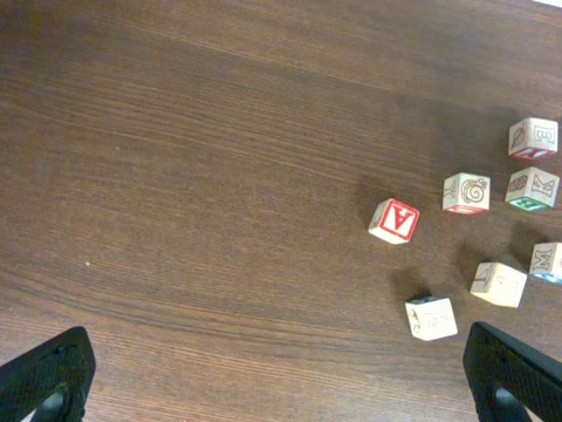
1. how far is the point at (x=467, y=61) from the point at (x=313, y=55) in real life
16.9cm
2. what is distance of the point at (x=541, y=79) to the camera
41.0cm
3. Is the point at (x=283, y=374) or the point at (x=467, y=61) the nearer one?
the point at (x=283, y=374)
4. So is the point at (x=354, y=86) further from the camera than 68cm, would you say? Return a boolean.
false
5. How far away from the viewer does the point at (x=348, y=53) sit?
39.4cm
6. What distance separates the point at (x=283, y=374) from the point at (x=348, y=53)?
32.0cm
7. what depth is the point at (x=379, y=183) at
37.2cm
